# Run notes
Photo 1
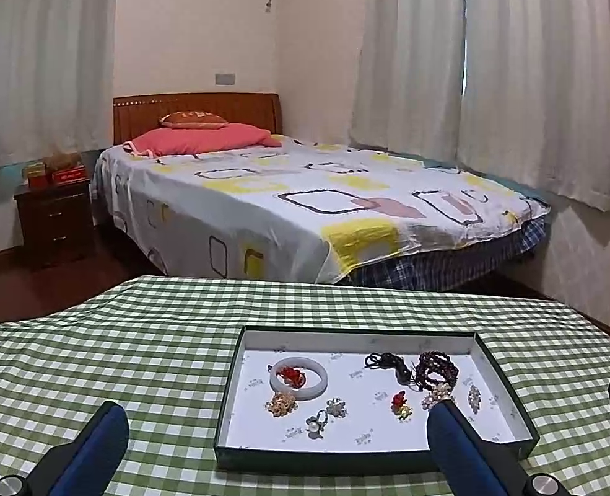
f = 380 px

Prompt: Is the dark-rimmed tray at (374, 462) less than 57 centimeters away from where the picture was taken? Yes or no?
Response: Yes.

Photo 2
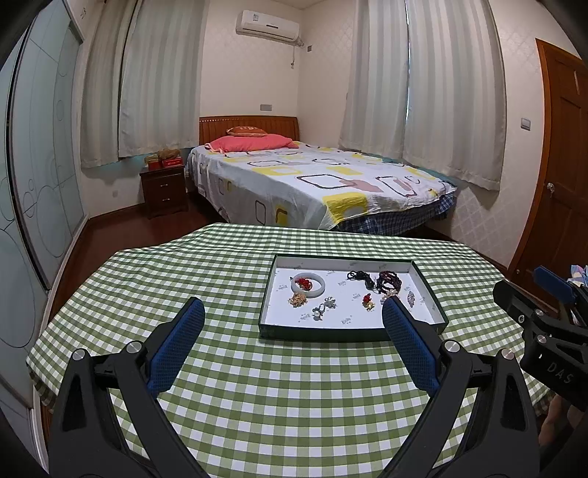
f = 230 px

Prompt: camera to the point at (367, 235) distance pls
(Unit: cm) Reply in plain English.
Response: The camera's distance to the point at (367, 235) comes out to 72.6 centimeters.

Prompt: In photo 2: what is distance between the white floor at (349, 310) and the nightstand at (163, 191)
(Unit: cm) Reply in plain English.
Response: As the crow flies, the white floor at (349, 310) to the nightstand at (163, 191) is 216.5 centimeters.

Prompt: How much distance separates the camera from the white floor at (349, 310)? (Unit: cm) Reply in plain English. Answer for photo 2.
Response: Relative to the camera, the white floor at (349, 310) sits at a depth of 40.3 centimeters.

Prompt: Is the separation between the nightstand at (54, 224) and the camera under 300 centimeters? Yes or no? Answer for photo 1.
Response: Yes.

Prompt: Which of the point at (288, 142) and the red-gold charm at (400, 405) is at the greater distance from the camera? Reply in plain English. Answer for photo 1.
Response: Of the point at (288, 142) and the red-gold charm at (400, 405), the one with the larger depth is the point at (288, 142).

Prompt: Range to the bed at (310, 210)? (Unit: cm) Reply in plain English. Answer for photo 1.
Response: The depth of the bed at (310, 210) is 91.9 centimeters.

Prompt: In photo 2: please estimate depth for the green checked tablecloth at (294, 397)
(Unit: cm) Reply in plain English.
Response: Looking through the camera, the green checked tablecloth at (294, 397) is about 24.9 centimeters away.

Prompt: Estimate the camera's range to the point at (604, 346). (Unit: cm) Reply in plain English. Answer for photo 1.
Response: Along the camera's viewing axis, the point at (604, 346) is 53.5 centimeters out.

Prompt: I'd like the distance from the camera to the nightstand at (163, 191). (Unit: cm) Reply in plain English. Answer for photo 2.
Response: Along the camera's viewing axis, the nightstand at (163, 191) is 195.1 centimeters out.

